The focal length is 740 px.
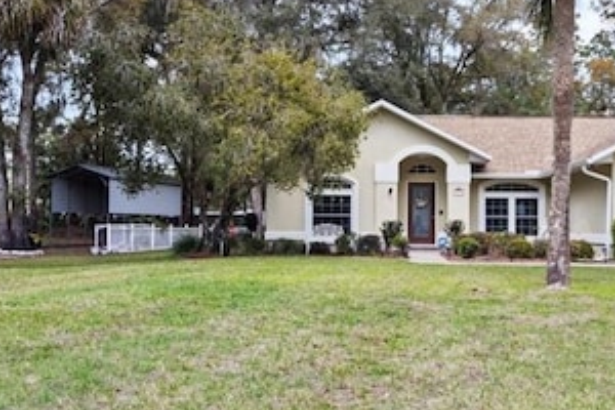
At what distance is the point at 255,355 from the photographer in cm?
591

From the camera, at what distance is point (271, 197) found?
68.8 feet

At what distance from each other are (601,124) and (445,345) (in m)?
19.5

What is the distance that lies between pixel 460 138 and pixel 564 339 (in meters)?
16.3

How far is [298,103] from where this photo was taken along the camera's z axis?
1626cm

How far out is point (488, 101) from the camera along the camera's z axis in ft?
115

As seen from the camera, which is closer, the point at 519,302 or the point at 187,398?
the point at 187,398

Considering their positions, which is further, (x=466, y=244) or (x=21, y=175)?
(x=21, y=175)

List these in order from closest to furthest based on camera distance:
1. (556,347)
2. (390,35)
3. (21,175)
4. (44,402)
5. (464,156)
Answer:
(44,402), (556,347), (464,156), (21,175), (390,35)

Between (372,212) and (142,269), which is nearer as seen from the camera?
(142,269)

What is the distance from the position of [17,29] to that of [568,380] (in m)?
14.5

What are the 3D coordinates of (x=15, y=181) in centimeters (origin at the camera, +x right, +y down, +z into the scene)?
(-941, -79, 2537)

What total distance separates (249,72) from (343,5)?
16267 millimetres

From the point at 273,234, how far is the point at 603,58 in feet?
70.7

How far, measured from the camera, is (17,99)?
106 ft

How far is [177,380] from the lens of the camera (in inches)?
205

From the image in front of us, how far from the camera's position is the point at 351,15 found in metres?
31.6

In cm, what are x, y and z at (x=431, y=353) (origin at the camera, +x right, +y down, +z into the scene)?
(102, 122, 600)

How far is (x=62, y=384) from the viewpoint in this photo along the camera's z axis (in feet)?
16.9

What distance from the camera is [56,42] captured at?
17662 mm

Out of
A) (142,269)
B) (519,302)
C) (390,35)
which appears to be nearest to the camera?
(519,302)

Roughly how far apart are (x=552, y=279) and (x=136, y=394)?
7.10 m

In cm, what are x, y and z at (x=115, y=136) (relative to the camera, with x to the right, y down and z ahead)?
(-676, -247, 2738)
